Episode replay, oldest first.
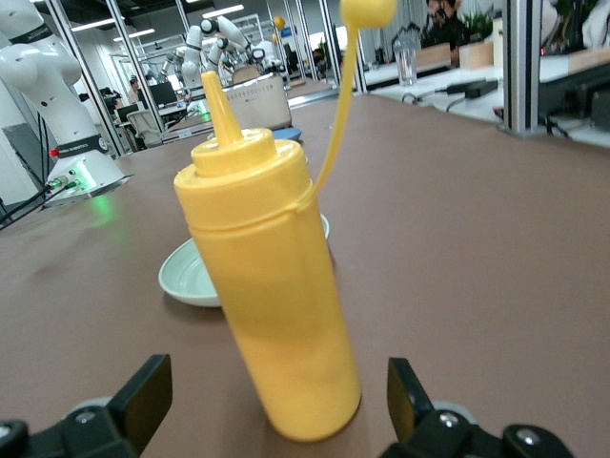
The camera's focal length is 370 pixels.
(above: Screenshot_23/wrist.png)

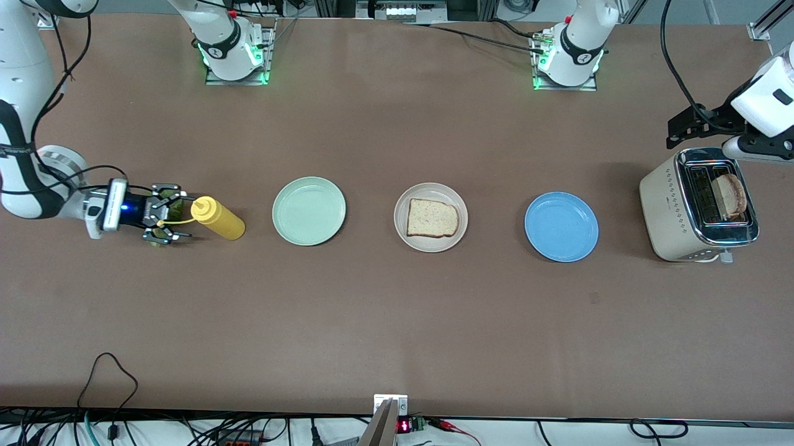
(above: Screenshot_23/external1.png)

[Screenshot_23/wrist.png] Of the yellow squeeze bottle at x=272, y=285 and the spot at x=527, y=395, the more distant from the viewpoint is the spot at x=527, y=395.
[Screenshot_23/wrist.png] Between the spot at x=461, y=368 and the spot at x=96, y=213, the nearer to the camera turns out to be the spot at x=461, y=368.
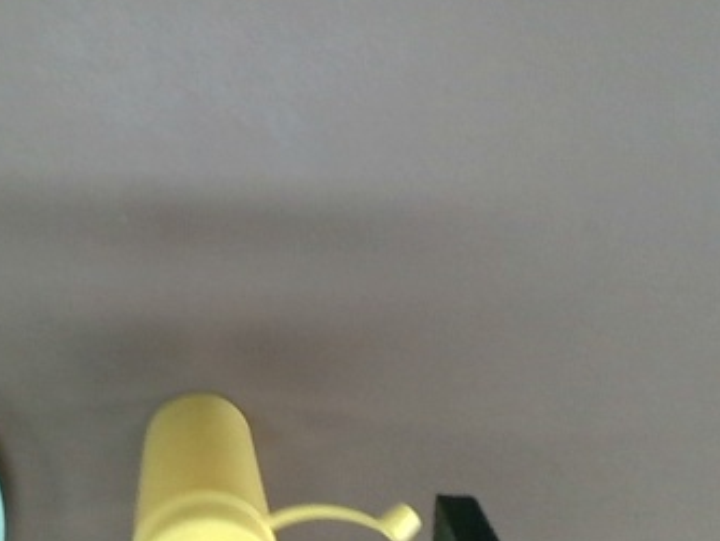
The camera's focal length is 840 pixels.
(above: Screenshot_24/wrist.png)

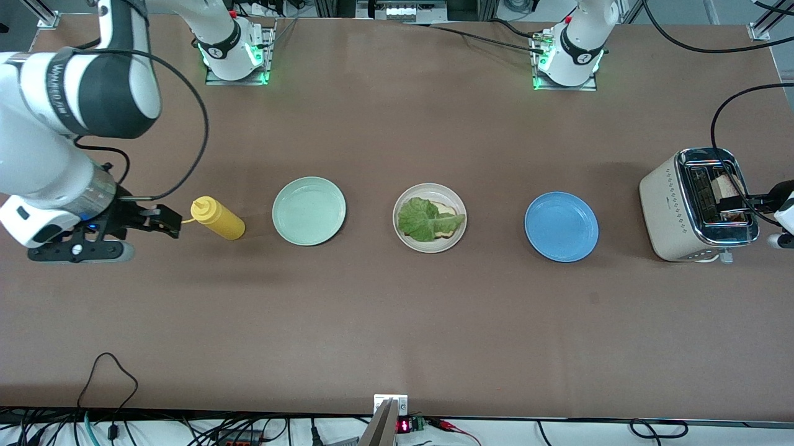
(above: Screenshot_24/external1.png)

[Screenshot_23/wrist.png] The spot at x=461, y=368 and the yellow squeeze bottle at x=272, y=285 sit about 15 cm from each other.
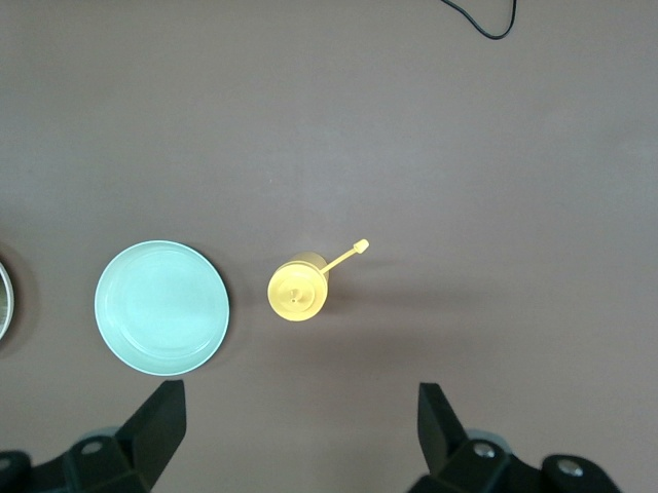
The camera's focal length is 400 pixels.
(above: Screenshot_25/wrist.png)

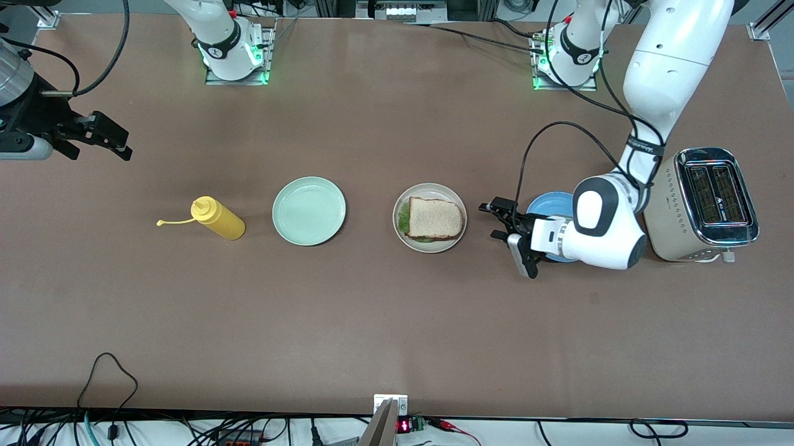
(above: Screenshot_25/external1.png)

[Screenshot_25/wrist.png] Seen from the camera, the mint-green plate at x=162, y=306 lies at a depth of 59 cm.
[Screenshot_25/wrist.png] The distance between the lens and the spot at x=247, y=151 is 58 cm.
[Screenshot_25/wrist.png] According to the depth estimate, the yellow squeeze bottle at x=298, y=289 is 41 cm from the camera.
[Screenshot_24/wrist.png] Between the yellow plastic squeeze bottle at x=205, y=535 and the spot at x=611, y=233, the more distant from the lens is the spot at x=611, y=233.
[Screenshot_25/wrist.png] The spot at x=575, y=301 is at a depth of 57 cm.
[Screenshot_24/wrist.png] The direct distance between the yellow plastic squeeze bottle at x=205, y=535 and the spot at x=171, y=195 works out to 21 cm.
